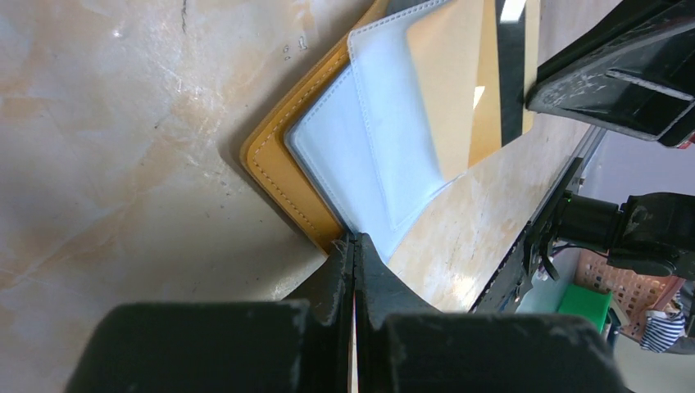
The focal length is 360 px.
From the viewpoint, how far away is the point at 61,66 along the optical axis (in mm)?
71

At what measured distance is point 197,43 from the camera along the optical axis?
0.292 ft

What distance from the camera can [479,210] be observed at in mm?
273

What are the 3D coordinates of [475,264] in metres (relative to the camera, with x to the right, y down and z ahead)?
(0.104, 0.057, 0.300)

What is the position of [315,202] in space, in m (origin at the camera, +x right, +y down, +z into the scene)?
(-0.013, 0.002, 0.127)

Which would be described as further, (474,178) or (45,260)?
(474,178)

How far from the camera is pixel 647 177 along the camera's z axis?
66.8cm

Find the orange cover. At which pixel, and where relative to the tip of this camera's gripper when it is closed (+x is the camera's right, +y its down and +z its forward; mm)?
[274,164], offset (-25, -29, -39)

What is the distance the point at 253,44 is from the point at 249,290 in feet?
0.261

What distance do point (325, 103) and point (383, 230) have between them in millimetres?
67

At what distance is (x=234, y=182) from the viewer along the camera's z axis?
4.23 inches

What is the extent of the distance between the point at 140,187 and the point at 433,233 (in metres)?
0.170

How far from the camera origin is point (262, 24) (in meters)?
0.101

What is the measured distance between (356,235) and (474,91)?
79 mm

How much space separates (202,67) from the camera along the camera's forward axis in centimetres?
9.1

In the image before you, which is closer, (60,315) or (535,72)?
(60,315)

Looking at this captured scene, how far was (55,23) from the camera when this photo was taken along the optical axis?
0.225 feet

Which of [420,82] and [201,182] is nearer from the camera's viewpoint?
[201,182]

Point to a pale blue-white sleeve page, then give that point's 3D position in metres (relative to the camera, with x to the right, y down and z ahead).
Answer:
(369, 156), at (0.006, -0.015, 0.135)
